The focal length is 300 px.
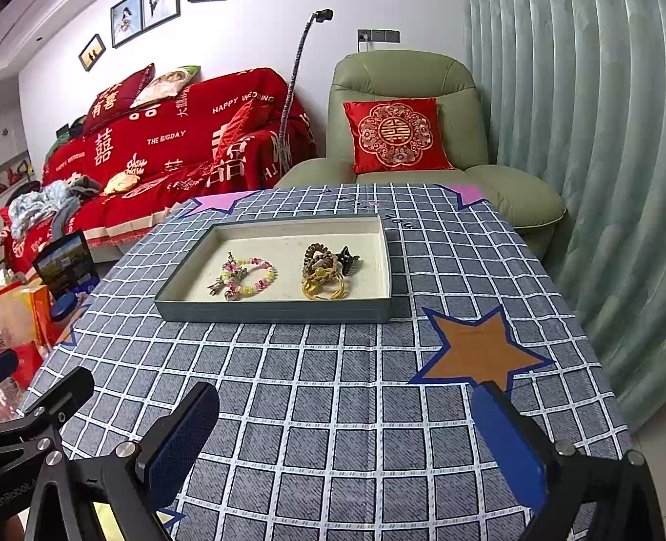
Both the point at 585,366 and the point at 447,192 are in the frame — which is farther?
the point at 447,192

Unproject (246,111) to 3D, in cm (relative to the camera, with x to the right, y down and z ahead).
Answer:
(-38.0, -70.3, 115.3)

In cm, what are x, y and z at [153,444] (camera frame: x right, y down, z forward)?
(-5.1, 4.7, 6.2)

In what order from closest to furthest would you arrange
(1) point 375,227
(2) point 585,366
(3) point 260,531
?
(3) point 260,531 → (2) point 585,366 → (1) point 375,227

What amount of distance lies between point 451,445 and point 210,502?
0.202 meters

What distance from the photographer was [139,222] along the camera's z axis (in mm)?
1229

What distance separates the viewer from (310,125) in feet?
5.635

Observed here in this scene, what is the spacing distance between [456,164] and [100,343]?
1378 mm

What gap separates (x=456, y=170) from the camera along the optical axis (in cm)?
109.5

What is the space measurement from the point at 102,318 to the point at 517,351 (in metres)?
0.567

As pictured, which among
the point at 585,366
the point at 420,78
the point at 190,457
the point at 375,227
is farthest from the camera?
the point at 420,78

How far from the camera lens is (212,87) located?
1.479 m

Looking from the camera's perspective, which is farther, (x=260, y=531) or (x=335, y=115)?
(x=335, y=115)

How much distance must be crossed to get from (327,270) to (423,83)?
51.52 inches

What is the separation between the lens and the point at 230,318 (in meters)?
0.334

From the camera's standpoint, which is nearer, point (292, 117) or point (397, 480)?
point (397, 480)

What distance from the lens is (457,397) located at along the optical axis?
0.236 meters

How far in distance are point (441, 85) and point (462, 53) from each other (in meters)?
0.597

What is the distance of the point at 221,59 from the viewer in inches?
61.30

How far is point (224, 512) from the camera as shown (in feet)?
0.532

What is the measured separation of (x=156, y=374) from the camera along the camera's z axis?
279mm

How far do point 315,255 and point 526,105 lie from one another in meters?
1.185

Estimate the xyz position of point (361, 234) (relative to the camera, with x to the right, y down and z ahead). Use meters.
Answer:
(0.046, -0.059, 0.488)
